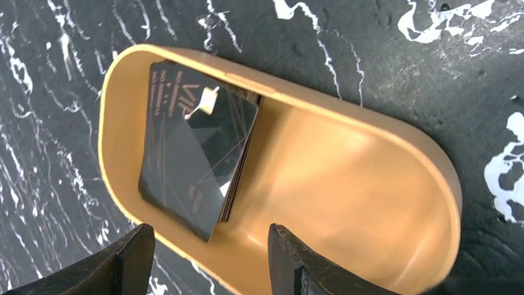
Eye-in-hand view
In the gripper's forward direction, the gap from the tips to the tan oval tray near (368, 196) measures 21 mm.
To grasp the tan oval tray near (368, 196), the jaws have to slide right.
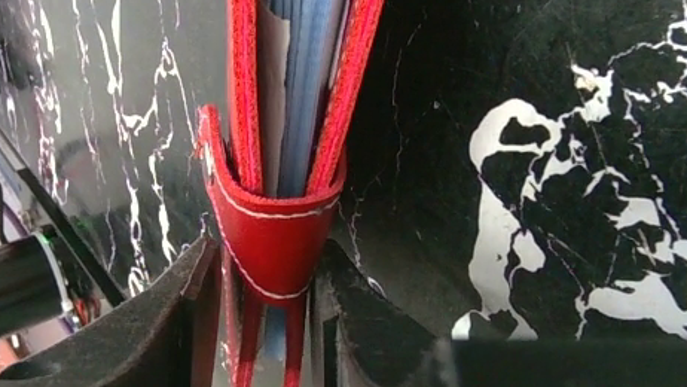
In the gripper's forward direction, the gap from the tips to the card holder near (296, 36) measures 11 mm.
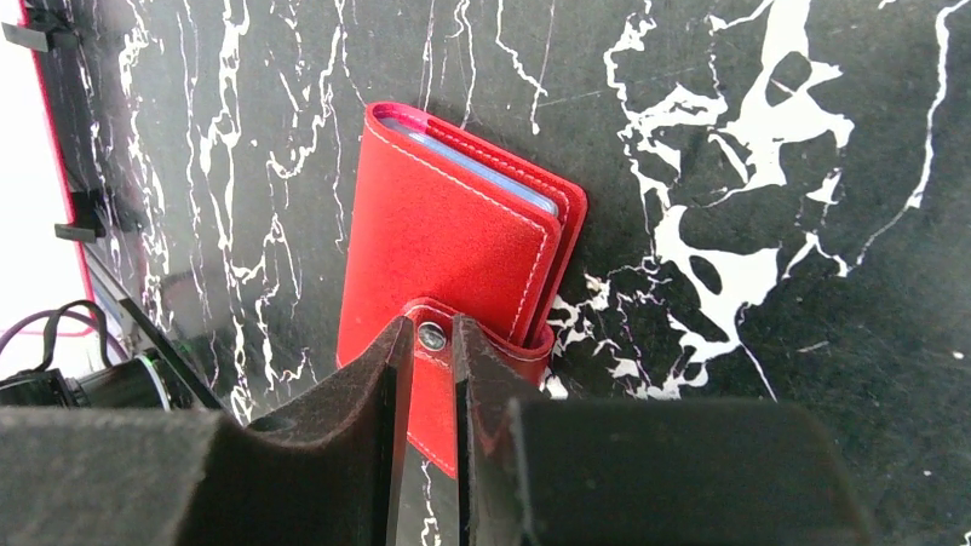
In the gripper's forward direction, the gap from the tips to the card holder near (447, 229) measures 16 mm.
